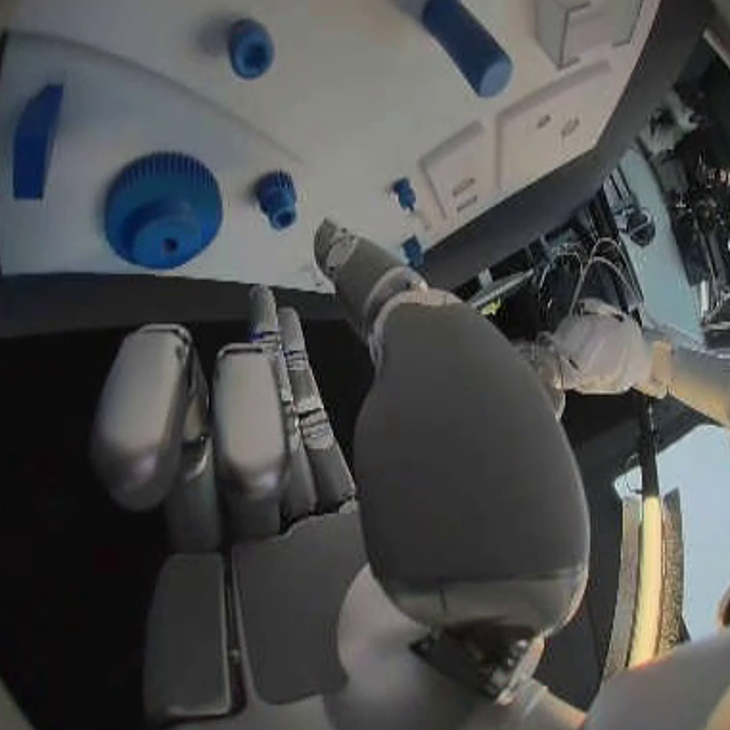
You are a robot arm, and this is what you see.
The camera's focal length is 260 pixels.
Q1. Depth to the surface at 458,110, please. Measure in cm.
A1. It's 12.7cm away.

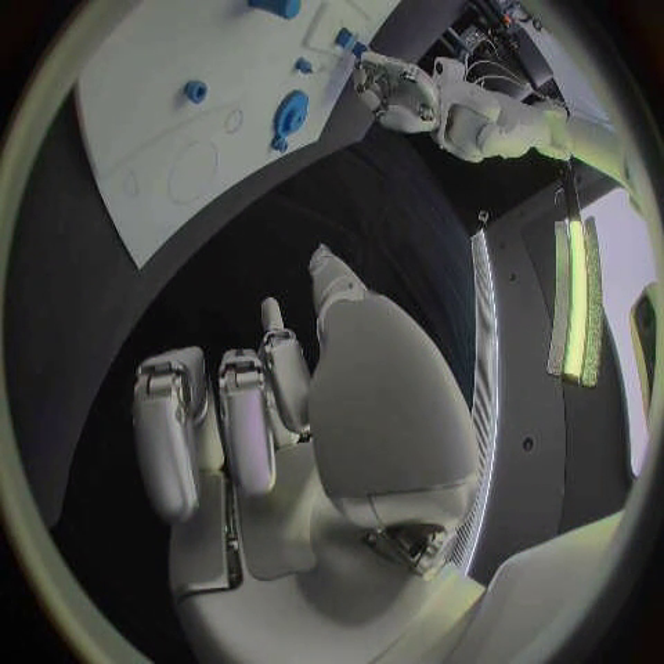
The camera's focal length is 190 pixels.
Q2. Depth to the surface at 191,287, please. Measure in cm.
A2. It's 24.7cm away.

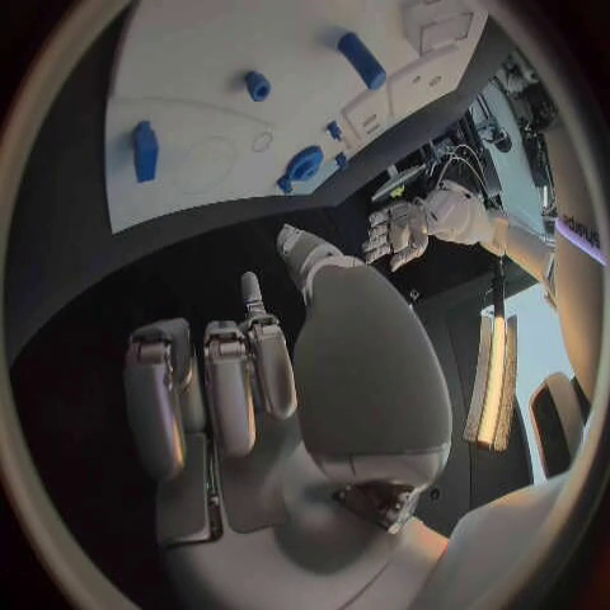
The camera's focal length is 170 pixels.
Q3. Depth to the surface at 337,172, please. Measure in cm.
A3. It's 35.8cm away.

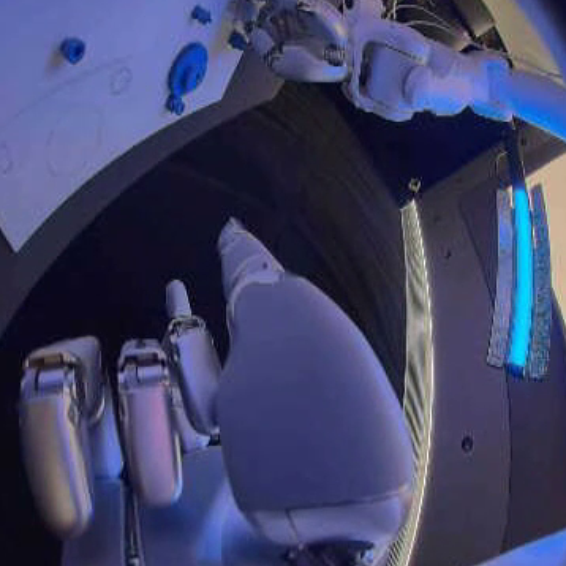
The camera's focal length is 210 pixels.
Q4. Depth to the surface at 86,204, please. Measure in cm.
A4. It's 19.2cm away.

